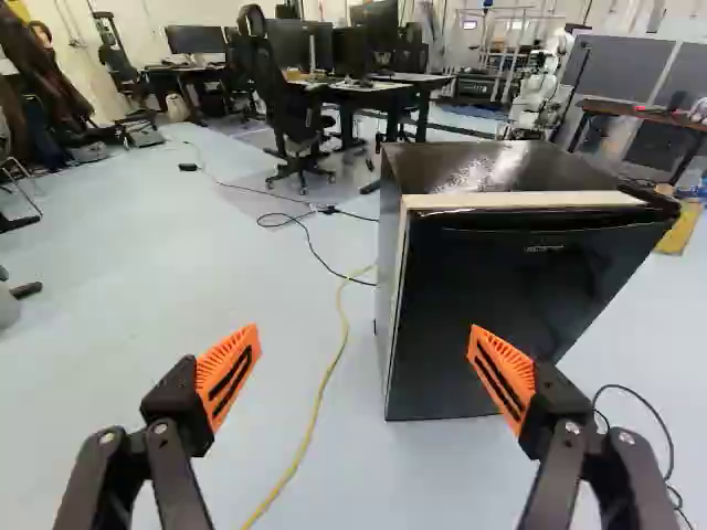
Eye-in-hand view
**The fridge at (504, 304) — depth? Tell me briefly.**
21.2 inches.

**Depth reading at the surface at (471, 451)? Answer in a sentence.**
It's roughly 33.0 inches from the lens.

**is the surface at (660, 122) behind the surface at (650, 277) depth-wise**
Yes.

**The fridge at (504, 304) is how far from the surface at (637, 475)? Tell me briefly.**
Straight line: 19.4 inches.

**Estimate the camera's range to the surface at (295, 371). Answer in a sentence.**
I'd estimate 41.2 inches.

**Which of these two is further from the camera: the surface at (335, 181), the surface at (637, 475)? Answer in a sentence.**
The surface at (335, 181) sits farther back.

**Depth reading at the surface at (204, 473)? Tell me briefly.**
30.8 inches from the camera.

